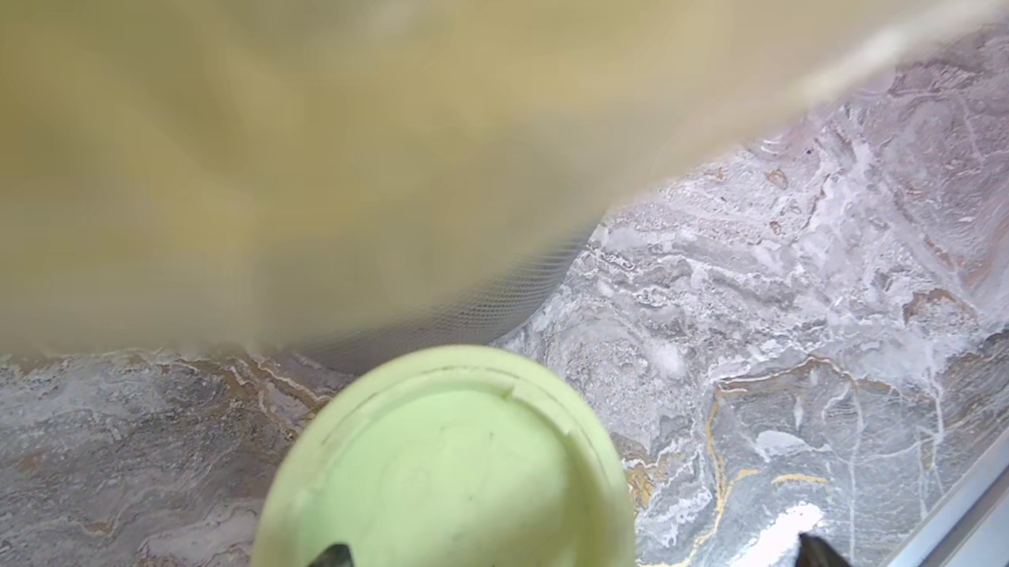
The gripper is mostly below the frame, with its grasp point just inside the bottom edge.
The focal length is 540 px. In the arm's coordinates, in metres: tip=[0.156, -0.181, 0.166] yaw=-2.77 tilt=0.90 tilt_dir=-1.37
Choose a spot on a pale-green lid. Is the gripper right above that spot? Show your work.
Pale-green lid: at (463, 495)
Going straight down, the gripper lands at: (544, 552)
Error right in the picture ~ -0.020 m
Error up in the picture ~ 0.012 m
Picture right, in the arm's axes = (cos(yaw), sin(yaw)) = (cos(-2.77), sin(-2.77)) = (-0.932, -0.363)
Picture up, in the arm's axes = (-sin(yaw), cos(yaw)) = (0.363, -0.932)
Move = error right * picture right + error up * picture up = -0.020 * (-0.932, -0.363) + 0.012 * (0.363, -0.932) = (0.023, -0.004) m
Target = tip + move = (0.156, -0.181) + (0.023, -0.004) = (0.179, -0.185) m
Length of the move = sqrt(0.023**2 + (-0.004)**2) = 0.023 m
Lined up (within 0.02 m)? 0.023 >= 0.02, so no
